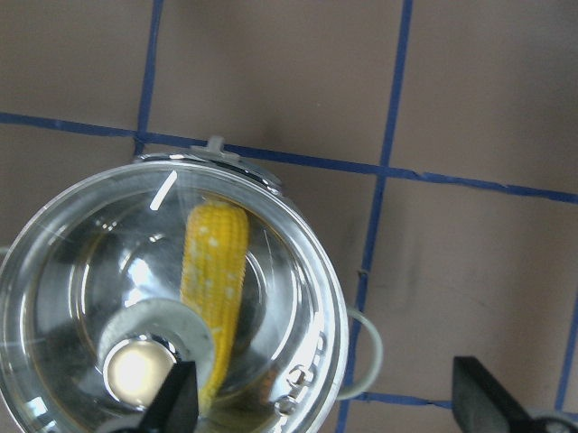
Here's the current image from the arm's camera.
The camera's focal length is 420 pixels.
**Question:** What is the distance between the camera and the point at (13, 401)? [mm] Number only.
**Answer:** 288

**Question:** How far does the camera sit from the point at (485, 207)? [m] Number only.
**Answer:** 0.432

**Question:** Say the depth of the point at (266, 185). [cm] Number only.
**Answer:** 30.0

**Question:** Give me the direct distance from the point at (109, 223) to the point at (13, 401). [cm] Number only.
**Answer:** 14.1

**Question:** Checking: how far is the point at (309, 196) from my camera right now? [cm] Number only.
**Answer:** 42.1

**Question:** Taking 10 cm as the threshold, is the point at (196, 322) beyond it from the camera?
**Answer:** yep

